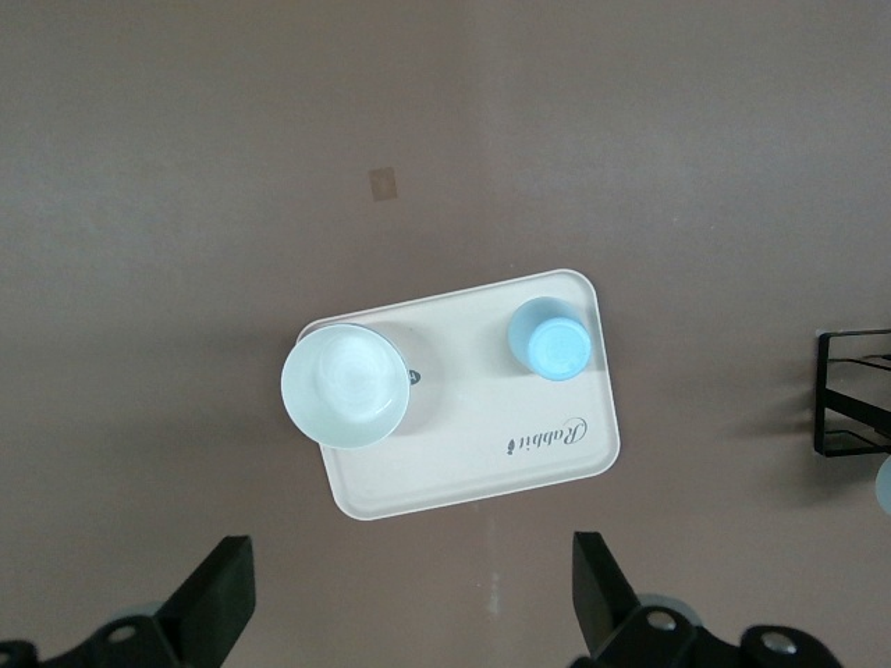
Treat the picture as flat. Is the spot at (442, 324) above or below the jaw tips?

above

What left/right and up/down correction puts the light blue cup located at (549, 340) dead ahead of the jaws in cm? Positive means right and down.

[9.5, -3.6]

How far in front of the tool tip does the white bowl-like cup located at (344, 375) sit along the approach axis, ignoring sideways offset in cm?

37.7

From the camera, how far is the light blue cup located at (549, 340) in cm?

46.4

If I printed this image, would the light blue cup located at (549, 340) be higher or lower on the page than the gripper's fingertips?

higher

